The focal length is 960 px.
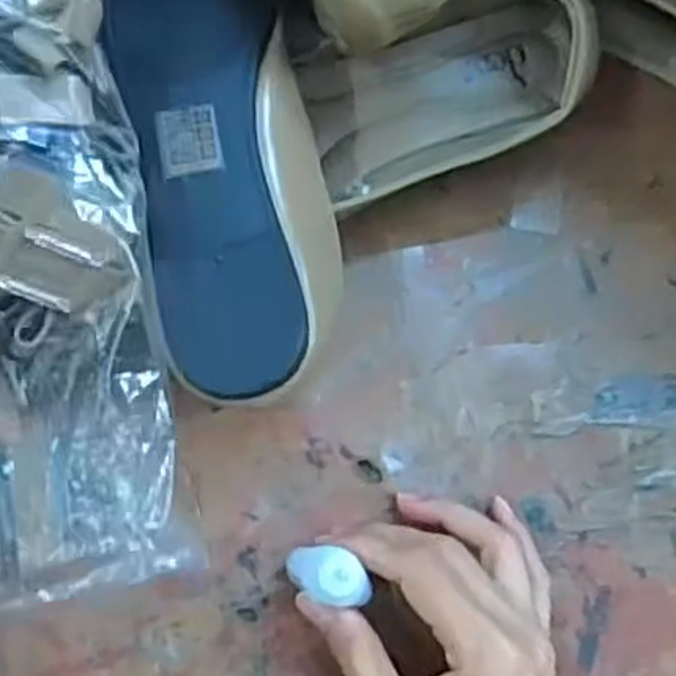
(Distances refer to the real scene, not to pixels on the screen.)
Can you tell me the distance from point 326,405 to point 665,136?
8.12 inches

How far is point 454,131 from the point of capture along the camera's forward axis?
1.438 feet

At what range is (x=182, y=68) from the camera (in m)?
0.373

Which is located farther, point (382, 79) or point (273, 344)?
point (382, 79)

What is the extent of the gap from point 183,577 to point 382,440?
102 millimetres

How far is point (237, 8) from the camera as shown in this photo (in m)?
0.378

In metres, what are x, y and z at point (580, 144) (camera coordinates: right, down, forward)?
(0.111, -0.090, 0.456)

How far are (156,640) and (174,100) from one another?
21.7 cm

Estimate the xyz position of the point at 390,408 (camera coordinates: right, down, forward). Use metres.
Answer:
(0.022, 0.031, 0.421)

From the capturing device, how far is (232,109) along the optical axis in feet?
1.211

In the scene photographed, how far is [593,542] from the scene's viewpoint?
16.38 inches

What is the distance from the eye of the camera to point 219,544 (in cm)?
40.0

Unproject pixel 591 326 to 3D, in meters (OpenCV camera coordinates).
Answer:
(0.112, -0.005, 0.440)

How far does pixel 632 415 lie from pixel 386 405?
108mm

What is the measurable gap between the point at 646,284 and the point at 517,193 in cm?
7.1

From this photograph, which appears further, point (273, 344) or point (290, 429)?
point (290, 429)

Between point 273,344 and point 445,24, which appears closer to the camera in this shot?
point 273,344

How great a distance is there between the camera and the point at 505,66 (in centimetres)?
44.5

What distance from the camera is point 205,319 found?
348 millimetres

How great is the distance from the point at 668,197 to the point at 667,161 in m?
0.018

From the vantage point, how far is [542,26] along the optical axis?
446 millimetres
